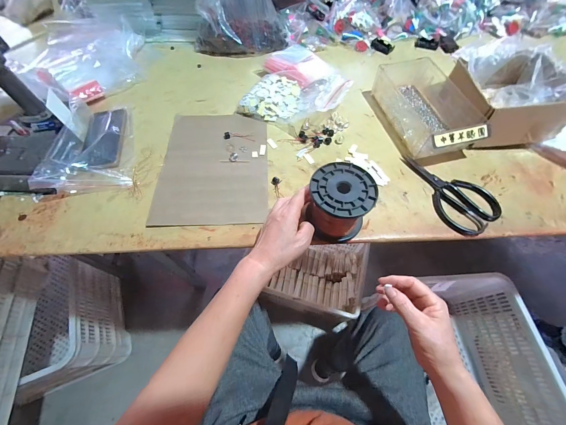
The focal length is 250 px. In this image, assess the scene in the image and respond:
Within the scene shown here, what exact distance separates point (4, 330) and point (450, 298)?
1524mm

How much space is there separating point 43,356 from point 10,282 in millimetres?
479

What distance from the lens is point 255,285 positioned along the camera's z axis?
0.316m

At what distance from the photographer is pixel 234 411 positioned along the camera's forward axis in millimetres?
436

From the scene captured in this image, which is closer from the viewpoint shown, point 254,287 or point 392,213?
point 254,287

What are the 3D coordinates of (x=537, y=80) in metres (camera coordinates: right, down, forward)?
(0.526, -0.271, 0.510)

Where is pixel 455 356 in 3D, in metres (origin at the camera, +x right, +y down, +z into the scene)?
(0.211, 0.175, 0.301)

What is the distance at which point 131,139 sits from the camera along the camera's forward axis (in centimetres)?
51.5

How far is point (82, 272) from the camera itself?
0.852 m

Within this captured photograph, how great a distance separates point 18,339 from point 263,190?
0.800 meters

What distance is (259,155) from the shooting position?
0.503 m

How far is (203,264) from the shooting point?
1.152 meters

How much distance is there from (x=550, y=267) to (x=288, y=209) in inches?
58.58

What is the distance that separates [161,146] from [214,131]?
0.116m

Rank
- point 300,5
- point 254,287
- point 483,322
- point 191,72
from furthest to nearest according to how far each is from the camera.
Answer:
point 483,322
point 300,5
point 191,72
point 254,287

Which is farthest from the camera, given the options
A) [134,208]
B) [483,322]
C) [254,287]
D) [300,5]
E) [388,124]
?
[483,322]

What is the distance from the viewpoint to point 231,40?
2.122 feet

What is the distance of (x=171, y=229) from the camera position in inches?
16.47

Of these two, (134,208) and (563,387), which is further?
(563,387)

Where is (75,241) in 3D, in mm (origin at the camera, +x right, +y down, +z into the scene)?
(-343, 48, 407)

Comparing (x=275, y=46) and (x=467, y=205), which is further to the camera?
(x=275, y=46)

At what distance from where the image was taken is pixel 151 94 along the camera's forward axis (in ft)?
1.975

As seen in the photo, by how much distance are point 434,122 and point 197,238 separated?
0.553 meters
